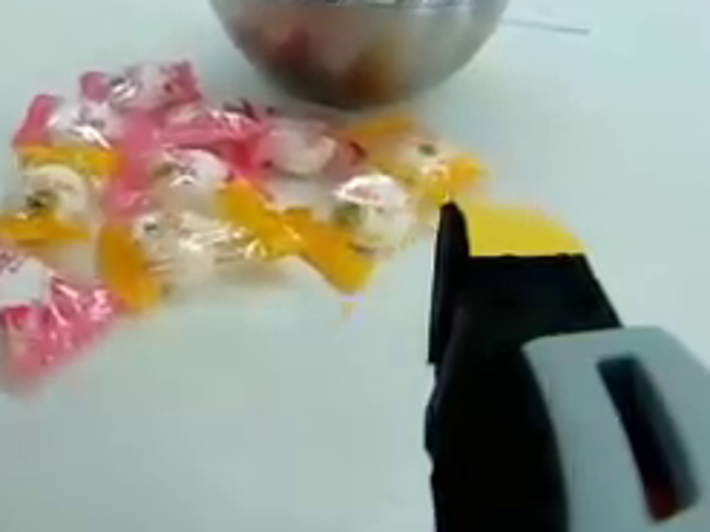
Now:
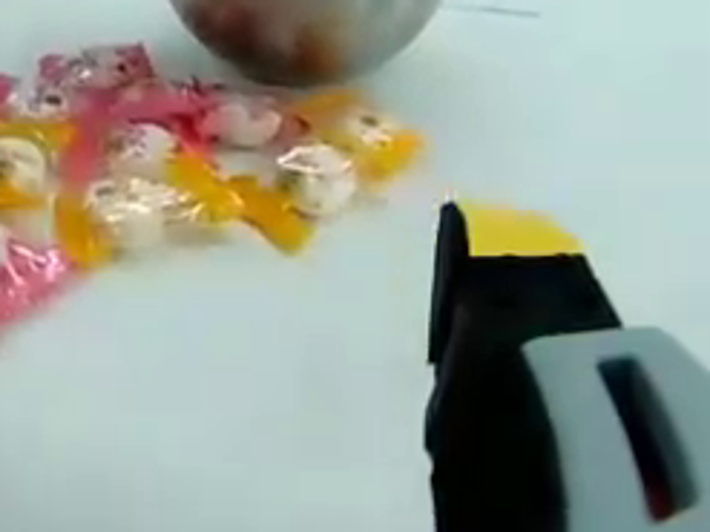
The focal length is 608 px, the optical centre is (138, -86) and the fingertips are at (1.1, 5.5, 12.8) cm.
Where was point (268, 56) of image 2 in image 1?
[319, 76]
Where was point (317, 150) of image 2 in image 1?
[376, 182]
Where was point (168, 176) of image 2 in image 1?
[221, 210]
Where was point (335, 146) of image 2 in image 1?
[394, 178]
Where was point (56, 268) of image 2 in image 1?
[102, 309]
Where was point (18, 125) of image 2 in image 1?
[60, 150]
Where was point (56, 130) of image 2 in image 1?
[99, 156]
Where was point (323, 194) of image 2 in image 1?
[382, 227]
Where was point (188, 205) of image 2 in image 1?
[242, 242]
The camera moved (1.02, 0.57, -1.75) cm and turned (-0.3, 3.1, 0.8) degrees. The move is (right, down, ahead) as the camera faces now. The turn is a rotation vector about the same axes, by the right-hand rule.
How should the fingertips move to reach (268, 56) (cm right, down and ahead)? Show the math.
Same point in image 1: (319, 76)
Lens distortion: too large to triangulate
Depth ≈ 32.4 cm
Right of the camera ≈ 7.2 cm
Down from the camera ≈ 7.8 cm
From the fingertips = (right, down, depth) − fingertips = (7.2, 7.8, 32.4) − (1.1, 5.5, 12.8) = (6.1, 2.3, 19.6) cm
Between the fingers? no
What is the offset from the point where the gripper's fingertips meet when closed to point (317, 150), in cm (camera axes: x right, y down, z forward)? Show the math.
Same point in image 1: (376, 182)
Lens distortion: too large to triangulate
Depth ≈ 25.1 cm
Right of the camera ≈ 8.1 cm
Down from the camera ≈ 10.7 cm
From the fingertips = (right, down, depth) − fingertips = (8.1, 10.7, 25.1) − (1.1, 5.5, 12.8) = (7.0, 5.2, 12.3) cm
Between the fingers? no
